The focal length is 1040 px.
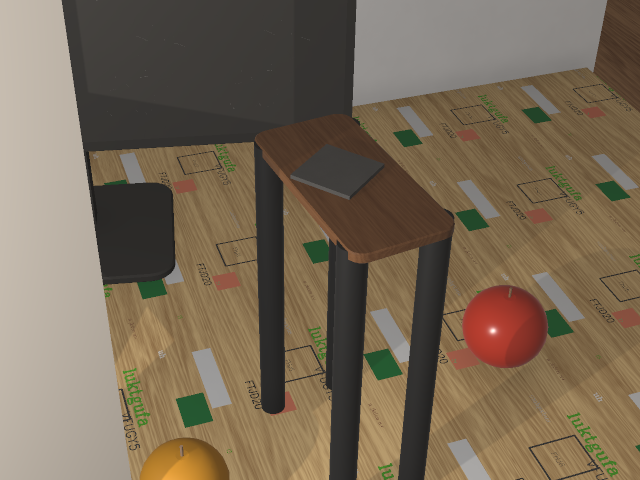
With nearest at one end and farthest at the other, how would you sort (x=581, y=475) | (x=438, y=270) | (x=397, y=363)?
(x=438, y=270), (x=581, y=475), (x=397, y=363)

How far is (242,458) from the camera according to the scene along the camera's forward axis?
87.5 centimetres

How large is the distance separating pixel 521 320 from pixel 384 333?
0.468 feet

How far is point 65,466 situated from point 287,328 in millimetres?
338

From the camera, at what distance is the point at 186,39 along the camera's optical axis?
0.988m

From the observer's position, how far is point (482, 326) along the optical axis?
93.0 cm

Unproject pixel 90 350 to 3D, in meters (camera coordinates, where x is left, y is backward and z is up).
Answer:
(0.147, -0.663, -0.071)

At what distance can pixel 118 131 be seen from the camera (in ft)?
3.407

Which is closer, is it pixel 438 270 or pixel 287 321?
pixel 438 270

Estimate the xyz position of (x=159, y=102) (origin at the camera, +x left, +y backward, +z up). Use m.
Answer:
(0.158, -1.025, 0.136)

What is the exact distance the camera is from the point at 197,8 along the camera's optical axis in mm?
970

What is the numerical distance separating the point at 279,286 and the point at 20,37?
0.357 m

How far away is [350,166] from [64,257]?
216mm

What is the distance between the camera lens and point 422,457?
2.691 feet

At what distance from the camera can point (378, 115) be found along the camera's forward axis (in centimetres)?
132.9

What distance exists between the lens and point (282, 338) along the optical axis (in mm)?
868

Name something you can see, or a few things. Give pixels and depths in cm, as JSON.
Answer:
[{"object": "tile", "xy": [337, 171], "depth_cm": 72.2}]

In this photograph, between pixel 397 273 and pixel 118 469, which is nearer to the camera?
pixel 118 469
